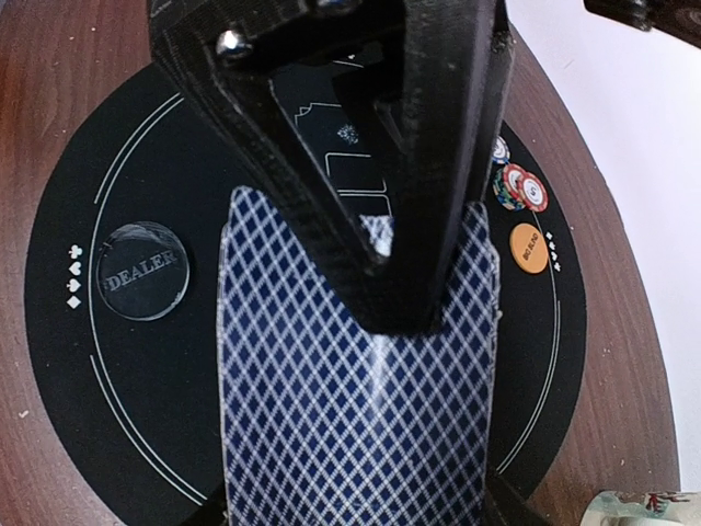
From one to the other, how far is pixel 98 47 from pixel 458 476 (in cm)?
38.0

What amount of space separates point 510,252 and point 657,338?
1.009ft

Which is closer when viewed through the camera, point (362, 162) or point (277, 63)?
point (277, 63)

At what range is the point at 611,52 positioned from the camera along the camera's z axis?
37.1cm

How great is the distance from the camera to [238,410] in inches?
2.41

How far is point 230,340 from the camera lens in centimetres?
6.3

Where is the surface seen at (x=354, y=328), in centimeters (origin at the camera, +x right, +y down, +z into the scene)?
(0.0, 1.3, 7.2)

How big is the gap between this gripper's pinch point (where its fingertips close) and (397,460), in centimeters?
3.1

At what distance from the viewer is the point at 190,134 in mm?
243

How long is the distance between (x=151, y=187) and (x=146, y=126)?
0.053 metres

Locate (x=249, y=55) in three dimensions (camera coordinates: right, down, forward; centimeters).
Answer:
(-2.0, -3.8, 5.9)

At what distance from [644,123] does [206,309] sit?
1.759 ft

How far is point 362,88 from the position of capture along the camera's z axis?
4.89 inches

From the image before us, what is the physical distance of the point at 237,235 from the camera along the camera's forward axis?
6.9cm

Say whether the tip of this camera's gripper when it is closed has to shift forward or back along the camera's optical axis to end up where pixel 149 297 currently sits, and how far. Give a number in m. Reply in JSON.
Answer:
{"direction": "forward", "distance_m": 0.108}

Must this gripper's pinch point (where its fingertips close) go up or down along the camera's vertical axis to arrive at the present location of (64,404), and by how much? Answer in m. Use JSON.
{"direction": "down", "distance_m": 0.032}

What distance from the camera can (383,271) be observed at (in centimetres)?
7.1

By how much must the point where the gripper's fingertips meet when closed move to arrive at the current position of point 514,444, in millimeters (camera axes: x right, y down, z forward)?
(128, 96, 169)

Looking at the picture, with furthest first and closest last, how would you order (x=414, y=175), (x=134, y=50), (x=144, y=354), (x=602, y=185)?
(x=602, y=185) → (x=134, y=50) → (x=144, y=354) → (x=414, y=175)

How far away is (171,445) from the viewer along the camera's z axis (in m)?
0.183

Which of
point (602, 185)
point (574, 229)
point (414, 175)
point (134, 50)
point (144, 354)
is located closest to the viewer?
point (414, 175)

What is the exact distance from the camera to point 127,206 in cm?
21.3

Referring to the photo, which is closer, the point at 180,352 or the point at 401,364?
the point at 401,364

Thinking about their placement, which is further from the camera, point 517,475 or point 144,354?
point 517,475

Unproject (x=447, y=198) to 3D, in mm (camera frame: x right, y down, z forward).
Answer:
(15, -10, 60)

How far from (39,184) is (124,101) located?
9.0cm

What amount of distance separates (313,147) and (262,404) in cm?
24.0
